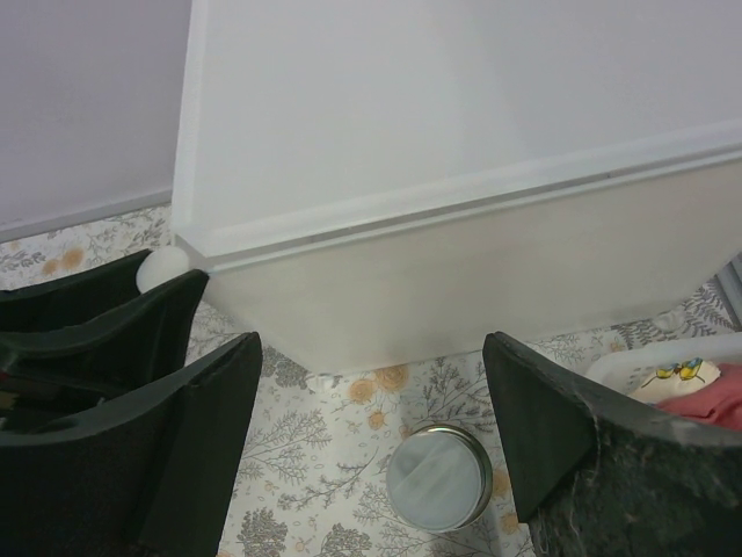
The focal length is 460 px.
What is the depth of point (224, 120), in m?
0.320
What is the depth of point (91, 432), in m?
0.070
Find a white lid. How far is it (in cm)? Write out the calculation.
Location: (434, 472)
Endpoints: (387, 482), (481, 482)
Size in the image = 481 - 387 = 94 px
Real size: about 6.8 cm
Depth = focal length * real size / size in the image = 460 * 6.8 / 94 = 33.3 cm
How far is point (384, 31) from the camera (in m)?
0.325
